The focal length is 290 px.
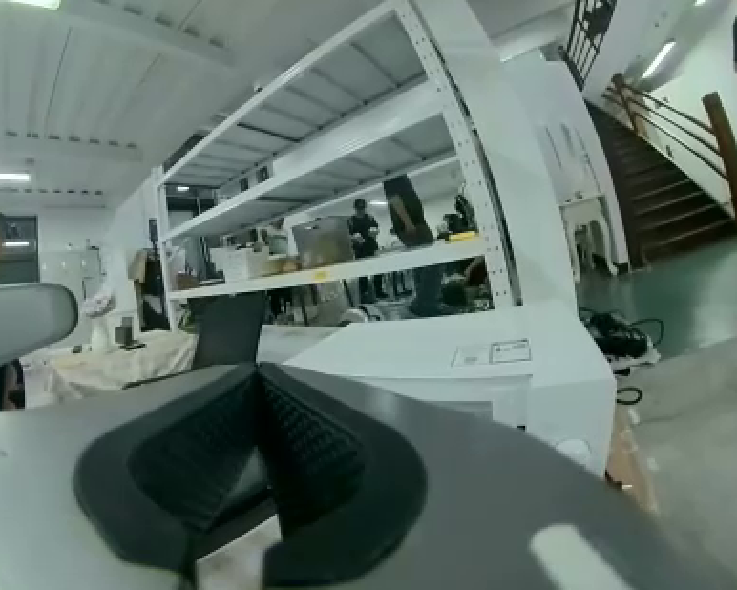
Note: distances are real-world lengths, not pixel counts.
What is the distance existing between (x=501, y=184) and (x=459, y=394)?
1044 mm

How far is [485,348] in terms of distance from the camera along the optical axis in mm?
403

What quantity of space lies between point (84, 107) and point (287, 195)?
229.2cm

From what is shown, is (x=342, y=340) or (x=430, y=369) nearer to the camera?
(x=430, y=369)

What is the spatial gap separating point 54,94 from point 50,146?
34.41 inches

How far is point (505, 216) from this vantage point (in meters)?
1.158

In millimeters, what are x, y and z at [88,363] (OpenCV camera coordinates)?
(-1218, 405, 935)

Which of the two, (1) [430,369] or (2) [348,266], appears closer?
(1) [430,369]

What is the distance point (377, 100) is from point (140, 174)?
3.356 metres

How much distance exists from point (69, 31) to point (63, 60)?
12.09 inches

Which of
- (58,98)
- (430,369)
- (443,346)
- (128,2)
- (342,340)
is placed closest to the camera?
(430,369)

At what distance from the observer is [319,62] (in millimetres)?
878

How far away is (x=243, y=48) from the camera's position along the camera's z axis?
153.7 centimetres

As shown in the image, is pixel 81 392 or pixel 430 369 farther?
pixel 81 392

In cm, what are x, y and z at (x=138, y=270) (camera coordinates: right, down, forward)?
(-350.2, -23.2, 353.2)

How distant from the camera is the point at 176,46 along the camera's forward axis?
44.97 inches

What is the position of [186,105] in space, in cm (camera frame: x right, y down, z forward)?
(-162.9, -175.9, 193.1)

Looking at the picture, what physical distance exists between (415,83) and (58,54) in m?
2.457

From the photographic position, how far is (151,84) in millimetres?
1533

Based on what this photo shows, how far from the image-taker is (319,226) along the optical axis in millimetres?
1410

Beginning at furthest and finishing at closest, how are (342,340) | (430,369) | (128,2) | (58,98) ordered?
(58,98)
(128,2)
(342,340)
(430,369)

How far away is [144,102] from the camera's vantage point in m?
1.685

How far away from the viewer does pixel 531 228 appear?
1124 mm
